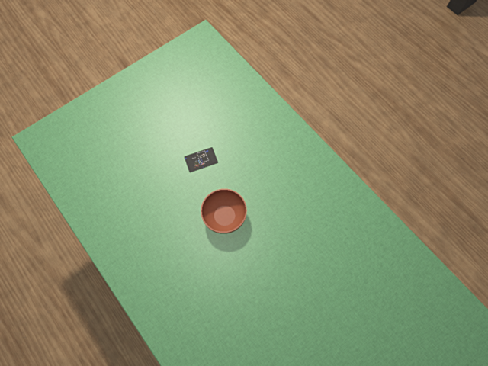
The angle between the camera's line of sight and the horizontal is 68°.
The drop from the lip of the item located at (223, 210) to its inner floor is 5 centimeters.
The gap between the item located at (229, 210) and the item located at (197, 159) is 10 centimeters.
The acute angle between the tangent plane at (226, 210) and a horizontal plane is 0°.
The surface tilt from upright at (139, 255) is 90°.
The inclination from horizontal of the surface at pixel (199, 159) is 0°.
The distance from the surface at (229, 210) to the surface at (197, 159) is 18 centimeters.
